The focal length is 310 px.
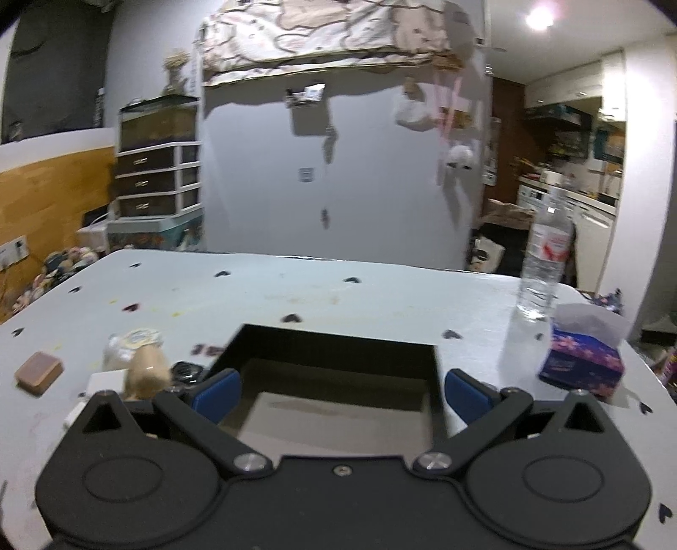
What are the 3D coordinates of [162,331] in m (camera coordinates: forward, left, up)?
(0.400, 0.265, -0.055)

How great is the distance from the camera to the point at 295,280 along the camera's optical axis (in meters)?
0.578

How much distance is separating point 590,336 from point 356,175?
99.7 centimetres

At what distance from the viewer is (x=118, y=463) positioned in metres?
0.044

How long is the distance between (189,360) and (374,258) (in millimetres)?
977

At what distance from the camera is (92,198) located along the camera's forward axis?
3.499 feet

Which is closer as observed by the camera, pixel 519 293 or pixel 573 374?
pixel 573 374

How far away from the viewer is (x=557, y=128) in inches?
89.90

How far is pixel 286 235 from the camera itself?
1256 millimetres

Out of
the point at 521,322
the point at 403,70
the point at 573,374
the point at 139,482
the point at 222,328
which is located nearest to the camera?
the point at 139,482

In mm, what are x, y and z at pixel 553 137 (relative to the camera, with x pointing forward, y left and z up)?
(2502, -2206, 1656)

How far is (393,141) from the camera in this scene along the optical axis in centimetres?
105.3

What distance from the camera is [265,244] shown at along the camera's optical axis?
4.198ft

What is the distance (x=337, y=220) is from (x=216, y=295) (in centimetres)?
78.5

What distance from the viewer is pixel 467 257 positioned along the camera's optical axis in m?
1.197

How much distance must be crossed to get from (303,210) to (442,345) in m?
0.944

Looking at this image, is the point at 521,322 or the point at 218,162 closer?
the point at 521,322

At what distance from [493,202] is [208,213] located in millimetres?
1164

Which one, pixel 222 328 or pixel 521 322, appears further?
pixel 521 322

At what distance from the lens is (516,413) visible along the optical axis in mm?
69

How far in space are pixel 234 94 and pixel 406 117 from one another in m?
0.686

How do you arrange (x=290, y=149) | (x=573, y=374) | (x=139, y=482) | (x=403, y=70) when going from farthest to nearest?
(x=290, y=149) > (x=403, y=70) > (x=573, y=374) > (x=139, y=482)

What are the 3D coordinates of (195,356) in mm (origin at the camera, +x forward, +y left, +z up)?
(360, 189, -80)
